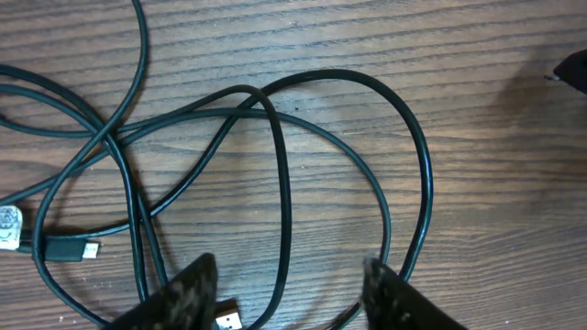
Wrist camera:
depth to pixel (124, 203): 16.3 cm
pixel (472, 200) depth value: 20.1 cm
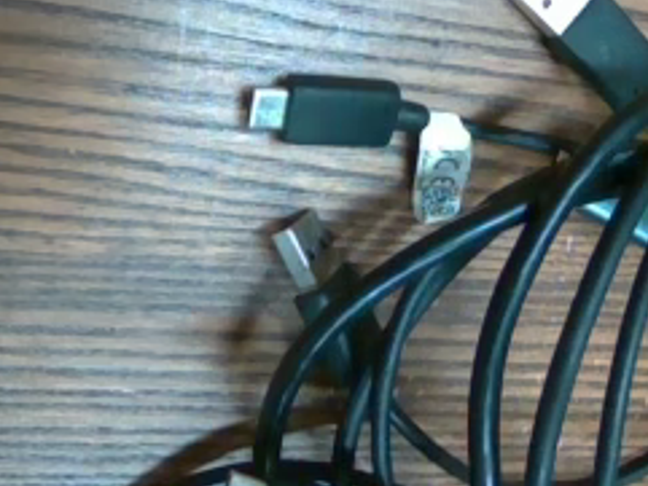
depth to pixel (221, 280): 16.5 cm
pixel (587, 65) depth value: 16.8 cm
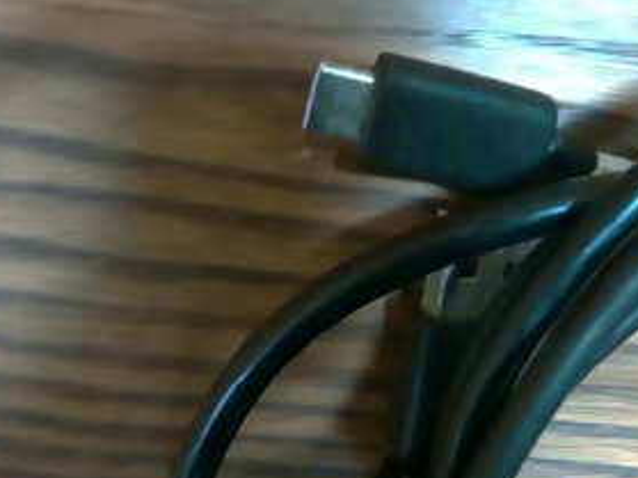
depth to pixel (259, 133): 8.9 cm
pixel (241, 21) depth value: 8.6 cm
